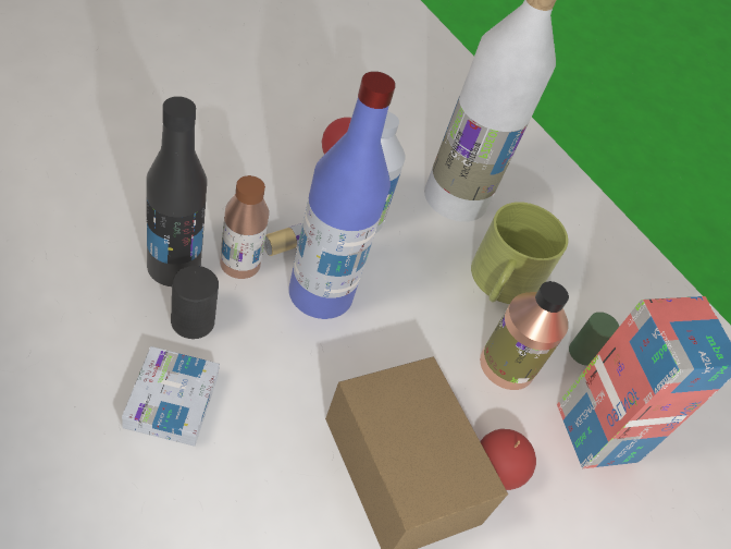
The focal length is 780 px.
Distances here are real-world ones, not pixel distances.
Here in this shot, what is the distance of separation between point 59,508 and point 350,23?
0.873 m

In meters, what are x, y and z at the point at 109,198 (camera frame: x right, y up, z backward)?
(-0.306, 0.090, -0.923)

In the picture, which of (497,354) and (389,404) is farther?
(497,354)

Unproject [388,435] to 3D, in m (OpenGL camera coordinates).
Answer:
(0.021, -0.148, -0.719)

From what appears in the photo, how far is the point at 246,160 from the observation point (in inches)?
39.82

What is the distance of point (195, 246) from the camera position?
828 mm

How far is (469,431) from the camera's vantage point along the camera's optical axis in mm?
739

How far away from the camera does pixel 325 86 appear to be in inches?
44.96

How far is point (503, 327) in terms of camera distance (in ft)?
2.721

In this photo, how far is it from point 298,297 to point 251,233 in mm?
92

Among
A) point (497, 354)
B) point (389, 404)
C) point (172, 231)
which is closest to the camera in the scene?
point (389, 404)

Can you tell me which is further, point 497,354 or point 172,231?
point 497,354

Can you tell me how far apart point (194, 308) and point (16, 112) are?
412 millimetres

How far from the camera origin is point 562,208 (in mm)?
1082

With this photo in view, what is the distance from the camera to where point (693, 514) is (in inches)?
32.41

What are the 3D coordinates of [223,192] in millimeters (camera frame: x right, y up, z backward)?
(-177, 103, -968)

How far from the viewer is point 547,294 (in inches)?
30.96

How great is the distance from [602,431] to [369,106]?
400 millimetres

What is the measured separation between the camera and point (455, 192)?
3.240ft

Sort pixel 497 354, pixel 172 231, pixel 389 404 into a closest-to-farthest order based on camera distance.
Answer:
pixel 389 404 → pixel 172 231 → pixel 497 354

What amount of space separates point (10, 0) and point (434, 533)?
3.107 ft

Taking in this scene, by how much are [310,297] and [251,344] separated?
0.268 ft
